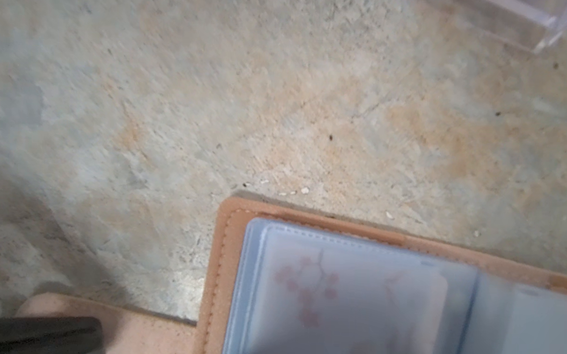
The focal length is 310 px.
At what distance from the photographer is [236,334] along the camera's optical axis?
97 mm

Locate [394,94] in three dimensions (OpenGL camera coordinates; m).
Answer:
(0.035, 0.024, -0.097)

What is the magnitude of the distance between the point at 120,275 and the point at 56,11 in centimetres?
8.1

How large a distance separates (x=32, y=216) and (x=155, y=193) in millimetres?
42

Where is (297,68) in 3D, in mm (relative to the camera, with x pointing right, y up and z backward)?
(5, 31, -102)

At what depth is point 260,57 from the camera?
0.342 ft

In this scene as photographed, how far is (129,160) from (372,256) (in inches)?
3.25

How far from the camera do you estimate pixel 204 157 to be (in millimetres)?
107

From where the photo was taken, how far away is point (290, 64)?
0.103 metres

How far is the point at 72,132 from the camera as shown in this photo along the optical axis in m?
0.114

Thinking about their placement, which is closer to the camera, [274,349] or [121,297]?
[274,349]

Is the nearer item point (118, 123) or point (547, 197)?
point (547, 197)

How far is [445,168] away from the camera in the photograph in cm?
9.4

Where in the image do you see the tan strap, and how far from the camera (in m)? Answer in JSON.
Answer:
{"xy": [143, 343], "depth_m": 0.109}

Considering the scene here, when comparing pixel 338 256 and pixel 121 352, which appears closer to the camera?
pixel 338 256

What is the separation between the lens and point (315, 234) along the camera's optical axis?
9.1 cm

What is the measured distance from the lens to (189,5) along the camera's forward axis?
0.355 ft

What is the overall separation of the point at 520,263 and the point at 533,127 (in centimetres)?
4.0
